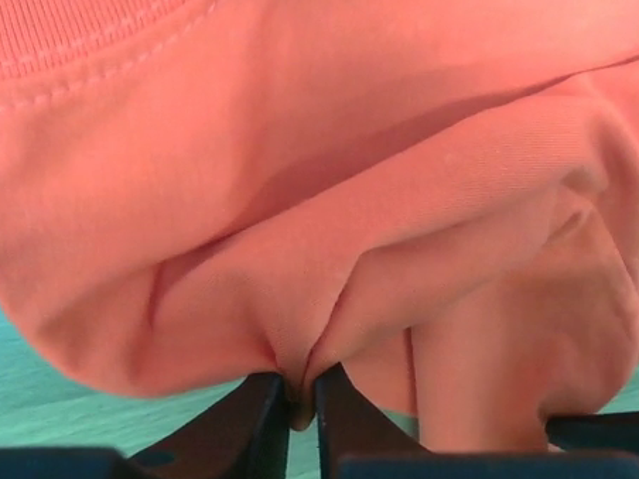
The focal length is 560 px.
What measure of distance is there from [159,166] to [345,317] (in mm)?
55

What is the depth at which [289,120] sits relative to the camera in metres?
0.127

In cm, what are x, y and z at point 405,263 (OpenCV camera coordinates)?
(2.1, 0.6, 13.5)

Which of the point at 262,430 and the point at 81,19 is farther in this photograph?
the point at 81,19

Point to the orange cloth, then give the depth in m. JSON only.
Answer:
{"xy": [293, 221], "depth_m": 0.126}

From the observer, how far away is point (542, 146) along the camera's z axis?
0.130m

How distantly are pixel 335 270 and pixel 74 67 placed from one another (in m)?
0.066

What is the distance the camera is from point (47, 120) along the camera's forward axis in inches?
4.31

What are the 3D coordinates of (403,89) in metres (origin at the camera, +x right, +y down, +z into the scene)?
(0.020, -0.035, 0.131)

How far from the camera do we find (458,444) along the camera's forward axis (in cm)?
16.6

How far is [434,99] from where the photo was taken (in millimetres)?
135

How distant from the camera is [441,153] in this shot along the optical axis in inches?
5.07

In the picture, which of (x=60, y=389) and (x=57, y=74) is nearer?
(x=57, y=74)

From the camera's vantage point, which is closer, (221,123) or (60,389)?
(221,123)

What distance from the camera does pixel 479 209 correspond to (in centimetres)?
13.1

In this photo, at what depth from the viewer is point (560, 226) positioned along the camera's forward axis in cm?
15.3

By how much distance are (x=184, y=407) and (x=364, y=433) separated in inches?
3.60
